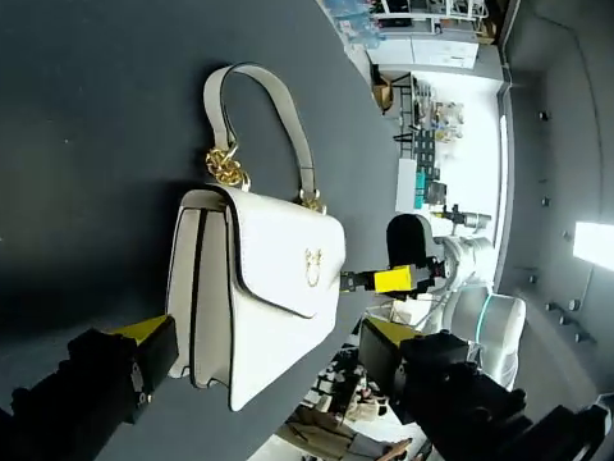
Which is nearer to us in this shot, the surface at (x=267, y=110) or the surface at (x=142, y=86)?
the surface at (x=142, y=86)
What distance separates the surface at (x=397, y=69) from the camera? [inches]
158.5 in
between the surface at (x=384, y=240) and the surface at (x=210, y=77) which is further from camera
the surface at (x=384, y=240)
